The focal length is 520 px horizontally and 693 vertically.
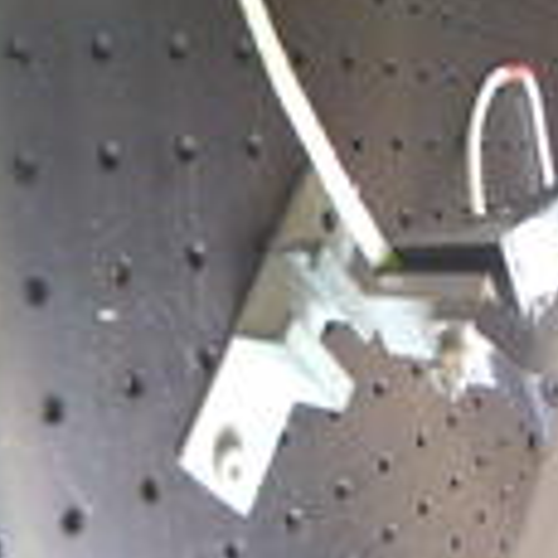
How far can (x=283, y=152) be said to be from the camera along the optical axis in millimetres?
175

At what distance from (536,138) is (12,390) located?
11.74 inches

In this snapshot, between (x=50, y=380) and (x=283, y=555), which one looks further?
(x=283, y=555)

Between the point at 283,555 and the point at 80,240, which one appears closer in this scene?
the point at 80,240

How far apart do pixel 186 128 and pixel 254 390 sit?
2.55 inches

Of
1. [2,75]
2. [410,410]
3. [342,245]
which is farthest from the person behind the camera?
[410,410]

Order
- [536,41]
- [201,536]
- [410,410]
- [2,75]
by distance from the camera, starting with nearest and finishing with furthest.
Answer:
[2,75] → [201,536] → [410,410] → [536,41]

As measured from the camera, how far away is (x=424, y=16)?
22.5cm

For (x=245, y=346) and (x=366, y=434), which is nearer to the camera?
(x=245, y=346)

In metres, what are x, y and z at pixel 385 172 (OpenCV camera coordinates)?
(0.043, -0.033, 0.206)

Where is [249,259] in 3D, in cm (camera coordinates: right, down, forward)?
(-0.9, -0.5, 16.6)

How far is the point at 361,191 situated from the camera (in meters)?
0.197

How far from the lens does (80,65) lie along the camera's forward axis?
0.134 meters

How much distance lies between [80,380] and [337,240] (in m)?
0.095

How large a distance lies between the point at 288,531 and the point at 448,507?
0.097 m

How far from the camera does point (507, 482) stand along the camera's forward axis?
263 mm

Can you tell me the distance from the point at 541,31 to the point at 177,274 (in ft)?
0.941

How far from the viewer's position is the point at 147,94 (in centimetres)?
14.6

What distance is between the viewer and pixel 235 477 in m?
0.152

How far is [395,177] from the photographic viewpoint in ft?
0.686

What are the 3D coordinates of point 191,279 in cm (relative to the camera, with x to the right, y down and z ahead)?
(-2.6, 0.0, 15.4)

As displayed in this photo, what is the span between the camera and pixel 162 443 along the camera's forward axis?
0.146 meters

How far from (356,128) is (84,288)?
11.3 centimetres
